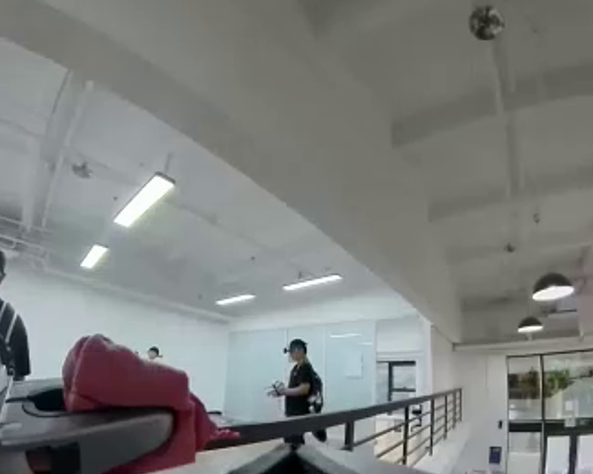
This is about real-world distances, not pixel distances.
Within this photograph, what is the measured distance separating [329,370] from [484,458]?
4.746 meters

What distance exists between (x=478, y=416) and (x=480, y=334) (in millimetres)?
2092

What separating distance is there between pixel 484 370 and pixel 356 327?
392.6 centimetres

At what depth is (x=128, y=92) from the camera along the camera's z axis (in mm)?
951

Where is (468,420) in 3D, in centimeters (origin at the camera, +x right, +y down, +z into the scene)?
(439.0, 429.9, 514.5)

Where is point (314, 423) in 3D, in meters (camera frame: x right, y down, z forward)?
(0.094, 0.912, 1.141)

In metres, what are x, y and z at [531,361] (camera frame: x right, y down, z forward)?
(5.979, 2.734, 5.142)

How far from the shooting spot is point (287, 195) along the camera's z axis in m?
1.493

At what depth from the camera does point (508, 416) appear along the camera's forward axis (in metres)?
4.765

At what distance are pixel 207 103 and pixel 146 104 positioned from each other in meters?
0.238

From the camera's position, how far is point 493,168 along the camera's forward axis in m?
3.111

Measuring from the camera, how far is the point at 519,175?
3102 mm

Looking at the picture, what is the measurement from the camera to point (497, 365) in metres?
5.440

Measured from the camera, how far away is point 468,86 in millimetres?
2392

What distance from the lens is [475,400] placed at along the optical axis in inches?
209.15

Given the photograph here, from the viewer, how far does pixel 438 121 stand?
2798 mm
